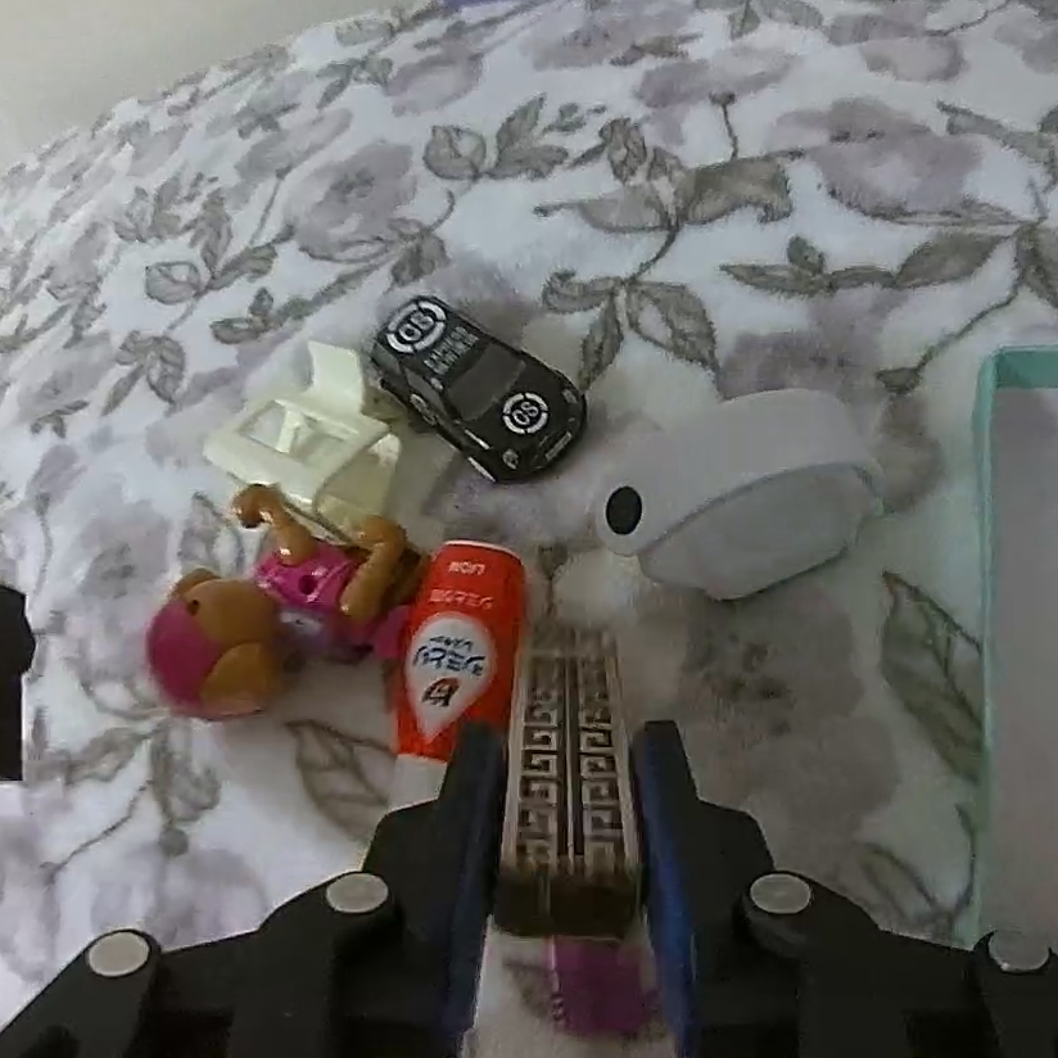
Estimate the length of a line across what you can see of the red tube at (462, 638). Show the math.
True size ~ 5.3 cm
Edge pixels: (439, 765), (480, 543)
Apparent size = sqrt((480 - 439)**2 + (765 - 543)**2) = 226 px
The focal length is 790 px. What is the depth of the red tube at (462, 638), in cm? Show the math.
Depth = focal length * true size / apparent size = 790 * 5.3 / 226 = 18.5 cm
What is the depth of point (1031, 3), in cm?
24.6
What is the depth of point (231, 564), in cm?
23.7
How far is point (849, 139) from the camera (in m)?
0.235
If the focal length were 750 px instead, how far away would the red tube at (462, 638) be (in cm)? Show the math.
Depth = focal length * true size / apparent size = 750 * 5.3 / 226 = 17.6 cm
